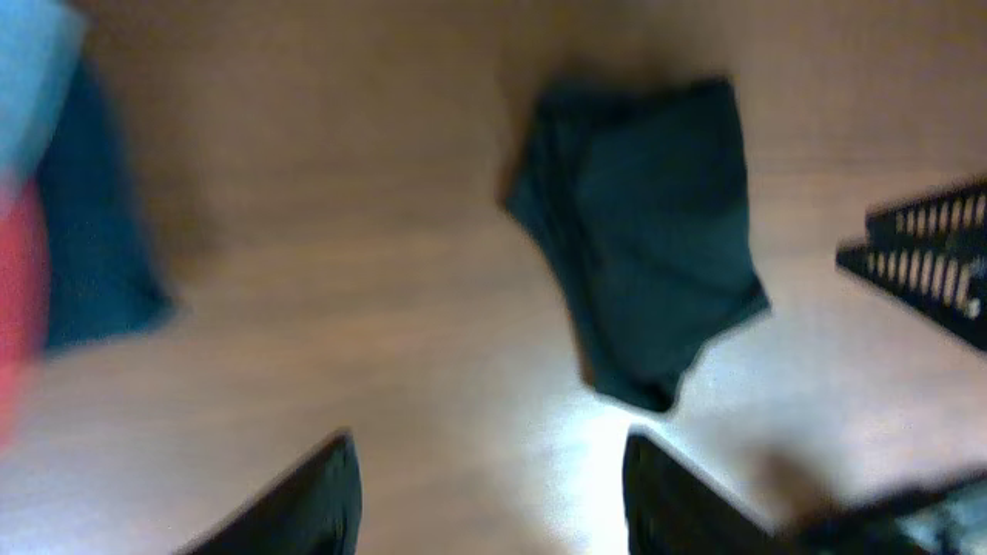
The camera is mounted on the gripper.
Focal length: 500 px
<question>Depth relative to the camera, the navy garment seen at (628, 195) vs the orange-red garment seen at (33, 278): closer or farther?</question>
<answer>farther</answer>
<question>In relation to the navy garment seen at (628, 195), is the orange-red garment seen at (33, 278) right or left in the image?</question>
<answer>left</answer>
